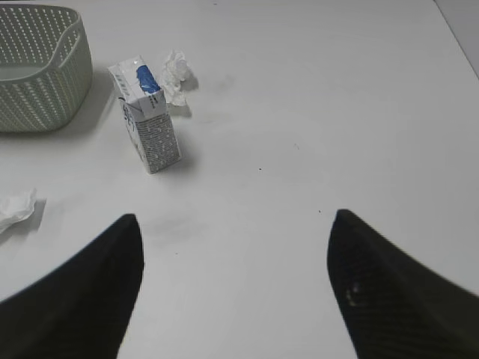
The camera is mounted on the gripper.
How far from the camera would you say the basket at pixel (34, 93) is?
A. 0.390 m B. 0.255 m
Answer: A
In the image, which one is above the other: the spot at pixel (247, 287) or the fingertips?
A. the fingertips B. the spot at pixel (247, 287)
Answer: A
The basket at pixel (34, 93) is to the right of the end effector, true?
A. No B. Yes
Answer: A
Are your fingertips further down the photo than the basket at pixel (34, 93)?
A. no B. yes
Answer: B
